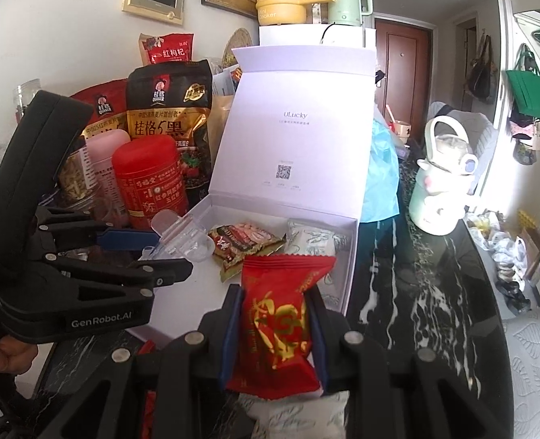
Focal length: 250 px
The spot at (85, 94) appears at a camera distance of 13 inches.
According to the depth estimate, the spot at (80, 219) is 6 inches from the camera.
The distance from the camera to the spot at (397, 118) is 130 inches.
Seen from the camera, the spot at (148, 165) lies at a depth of 11 inches.
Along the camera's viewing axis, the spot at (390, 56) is 110 inches out.
